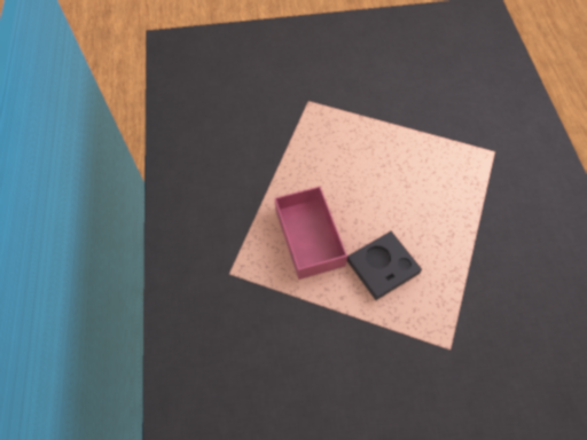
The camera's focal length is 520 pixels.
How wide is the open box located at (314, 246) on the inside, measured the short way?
2.8 inches.

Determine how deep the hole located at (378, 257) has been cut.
0.4 inches.

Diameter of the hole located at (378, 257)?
1.5 inches.

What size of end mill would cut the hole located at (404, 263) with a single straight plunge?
0.8 inches.

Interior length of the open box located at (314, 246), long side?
4.9 inches.

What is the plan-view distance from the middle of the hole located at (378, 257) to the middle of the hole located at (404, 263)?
1.6 inches.

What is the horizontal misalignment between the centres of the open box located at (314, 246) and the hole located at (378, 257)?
4.4 inches.

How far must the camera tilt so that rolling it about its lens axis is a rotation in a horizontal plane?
29°.

